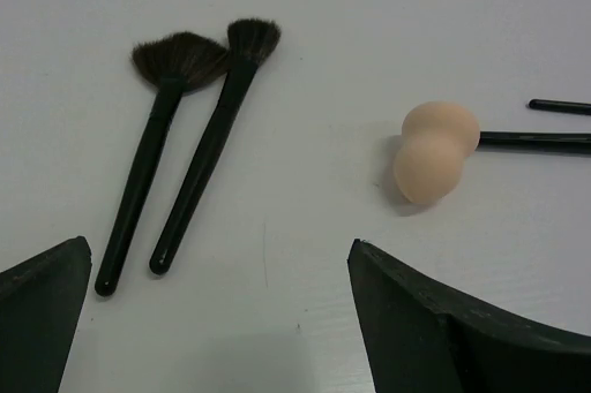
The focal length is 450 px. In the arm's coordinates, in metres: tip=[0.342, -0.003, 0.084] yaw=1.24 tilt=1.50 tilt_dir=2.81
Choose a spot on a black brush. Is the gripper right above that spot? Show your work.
Black brush: at (253, 37)
Where the gripper would land: (234, 331)
Gap right in the picture ≈ 0.017 m
Gap up in the picture ≈ 0.194 m
Picture right, in the arm's axes = (cos(yaw), sin(yaw)) = (cos(1.24), sin(1.24)) = (0.325, 0.946)
Picture up, in the arm's axes = (-sin(yaw), cos(yaw)) = (-0.946, 0.325)
Move = gap right × picture right + gap up × picture up = 0.017 × (0.325, 0.946) + 0.194 × (-0.946, 0.325) = (-0.178, 0.079) m
Target = tip + move = (0.342, -0.003) + (-0.178, 0.079) = (0.164, 0.076) m
Length of the move = √((-0.178)² + 0.079²) = 0.195 m
Lined up (within 0.02 m)? 0.195 ≥ 0.02, so no
